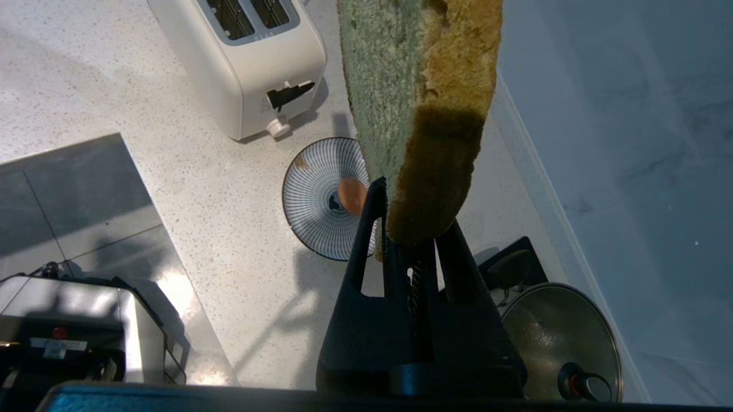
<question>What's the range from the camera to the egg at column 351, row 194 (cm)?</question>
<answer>I'd say 49.6 cm.</answer>
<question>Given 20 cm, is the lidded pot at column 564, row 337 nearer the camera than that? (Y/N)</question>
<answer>N.</answer>
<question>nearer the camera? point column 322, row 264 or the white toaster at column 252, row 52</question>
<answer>Should be the white toaster at column 252, row 52.</answer>
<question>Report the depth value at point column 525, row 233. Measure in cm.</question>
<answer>It's roughly 69.0 cm from the lens.</answer>
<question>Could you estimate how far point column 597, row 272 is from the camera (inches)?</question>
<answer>Close to 26.3 in.</answer>
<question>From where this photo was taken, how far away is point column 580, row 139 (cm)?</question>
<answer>Estimated at 61.2 cm.</answer>
